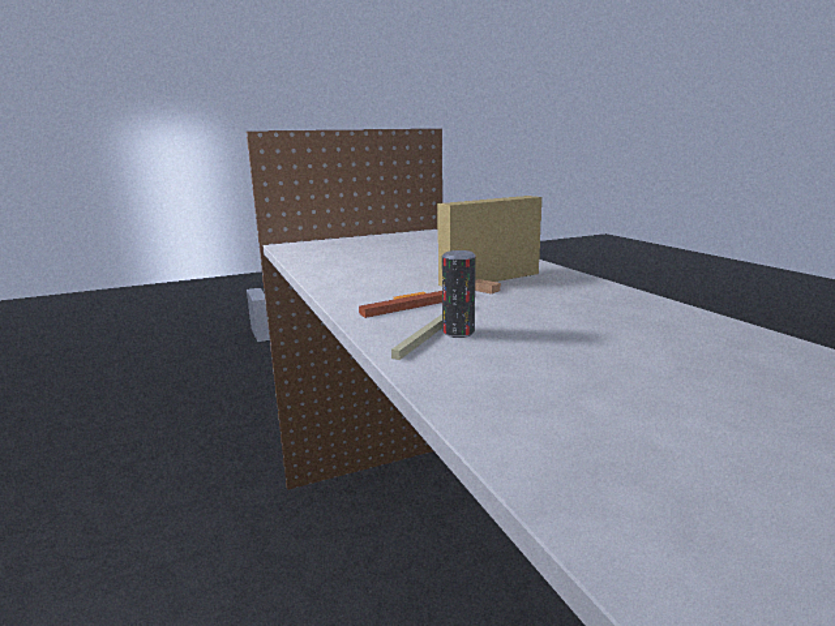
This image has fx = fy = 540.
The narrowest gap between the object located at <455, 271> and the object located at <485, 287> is 21.8 centimeters.
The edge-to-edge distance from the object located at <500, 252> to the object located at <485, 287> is 1.2 centimeters.
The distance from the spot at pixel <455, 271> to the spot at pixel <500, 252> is 38.3 centimeters.
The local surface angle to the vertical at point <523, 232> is 0 degrees.
